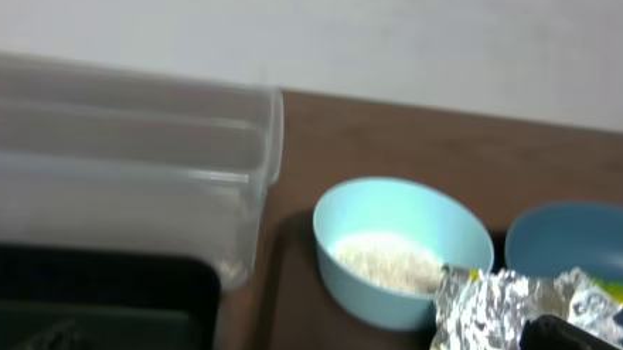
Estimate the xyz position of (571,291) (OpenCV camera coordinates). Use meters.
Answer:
(0.129, 0.058, 0.229)

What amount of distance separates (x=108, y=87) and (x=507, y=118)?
0.496 m

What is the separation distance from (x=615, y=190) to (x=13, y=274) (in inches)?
21.66

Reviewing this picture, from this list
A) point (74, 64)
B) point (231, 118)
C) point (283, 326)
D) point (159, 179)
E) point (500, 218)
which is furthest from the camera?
point (74, 64)

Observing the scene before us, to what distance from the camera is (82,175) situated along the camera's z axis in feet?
0.792

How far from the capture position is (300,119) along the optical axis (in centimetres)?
53.5

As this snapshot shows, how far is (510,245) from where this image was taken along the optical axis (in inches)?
12.18

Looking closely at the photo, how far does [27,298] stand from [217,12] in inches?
15.50

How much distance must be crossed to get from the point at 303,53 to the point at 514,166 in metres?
0.283

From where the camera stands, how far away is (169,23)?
563mm

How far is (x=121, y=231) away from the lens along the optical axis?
0.889 feet

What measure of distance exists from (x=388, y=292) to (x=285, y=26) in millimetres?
396

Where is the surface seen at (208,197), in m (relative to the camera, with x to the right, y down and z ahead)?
(-0.058, 0.013, 0.257)

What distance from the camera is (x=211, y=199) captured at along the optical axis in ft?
0.843

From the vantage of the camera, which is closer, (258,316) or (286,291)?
(258,316)

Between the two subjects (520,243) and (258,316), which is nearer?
(258,316)

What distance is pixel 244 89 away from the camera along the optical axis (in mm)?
350

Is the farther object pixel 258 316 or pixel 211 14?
pixel 211 14

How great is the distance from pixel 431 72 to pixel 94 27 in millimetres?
427

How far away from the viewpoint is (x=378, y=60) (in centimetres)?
58.0

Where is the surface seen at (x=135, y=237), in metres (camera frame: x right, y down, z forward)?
(-0.106, 0.038, 0.274)

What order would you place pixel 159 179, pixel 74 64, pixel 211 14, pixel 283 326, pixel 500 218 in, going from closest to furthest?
pixel 159 179 → pixel 283 326 → pixel 500 218 → pixel 211 14 → pixel 74 64

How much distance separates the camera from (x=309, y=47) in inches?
22.60
